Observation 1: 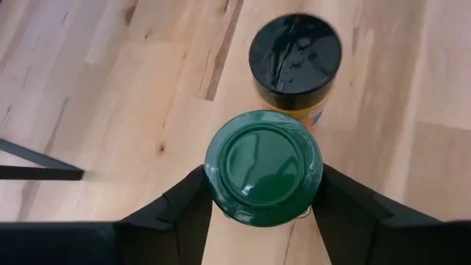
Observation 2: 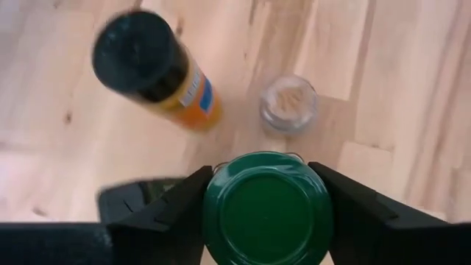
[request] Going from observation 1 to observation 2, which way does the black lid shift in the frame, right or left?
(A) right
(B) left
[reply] B
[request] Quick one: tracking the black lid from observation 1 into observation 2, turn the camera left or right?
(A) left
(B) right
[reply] A
